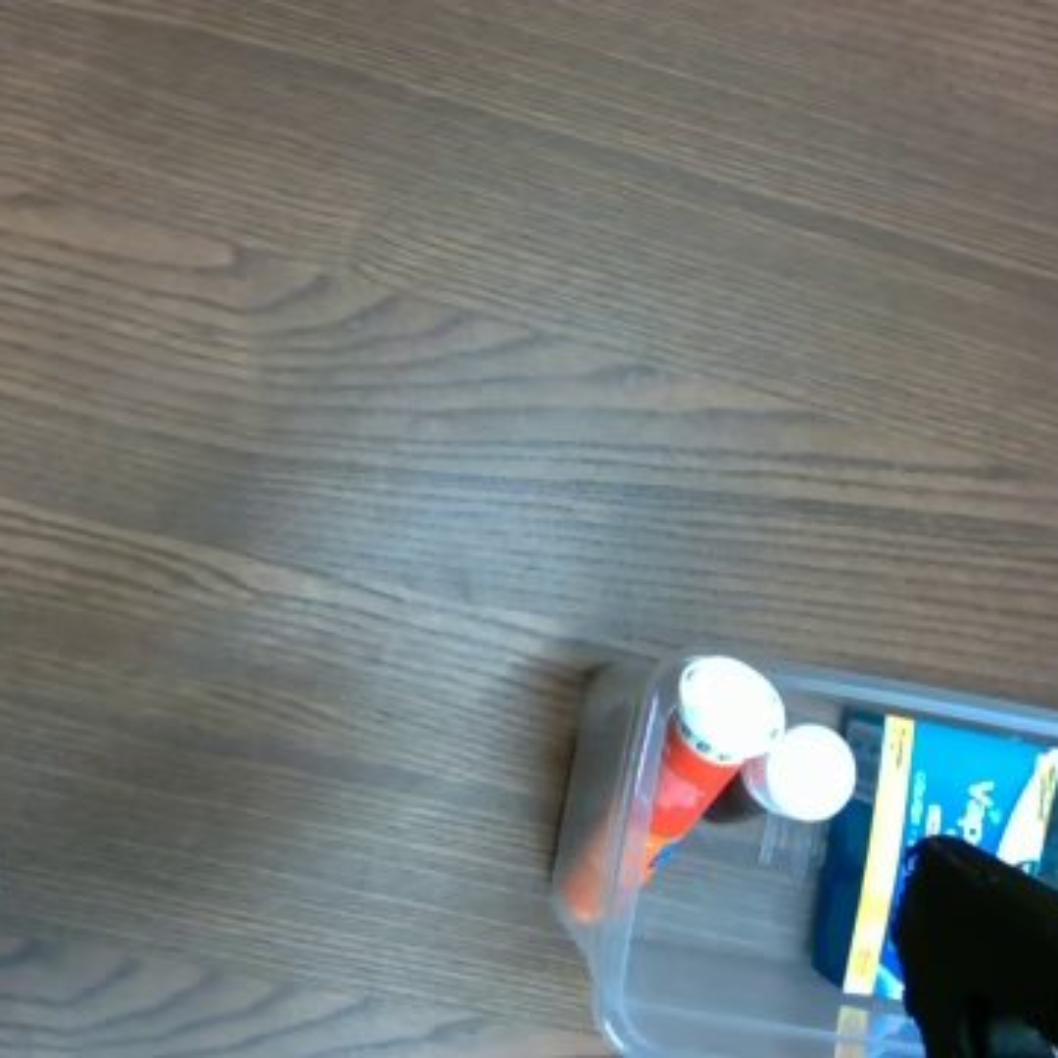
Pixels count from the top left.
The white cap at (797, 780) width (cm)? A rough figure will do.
3
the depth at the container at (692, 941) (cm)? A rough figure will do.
40
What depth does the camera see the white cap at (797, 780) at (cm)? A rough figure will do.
29
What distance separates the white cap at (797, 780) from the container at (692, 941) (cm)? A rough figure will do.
15
